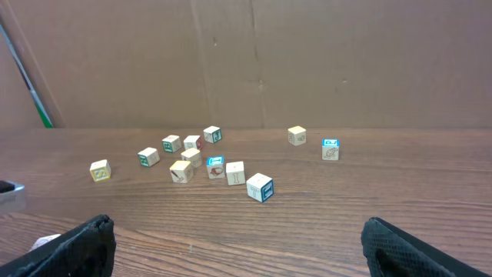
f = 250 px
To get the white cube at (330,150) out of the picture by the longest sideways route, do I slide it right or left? Left
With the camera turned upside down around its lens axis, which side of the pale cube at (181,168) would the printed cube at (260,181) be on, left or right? Left
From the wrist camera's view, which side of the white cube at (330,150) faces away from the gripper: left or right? Right
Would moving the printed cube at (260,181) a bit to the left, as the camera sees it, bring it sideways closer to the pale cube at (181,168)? Yes
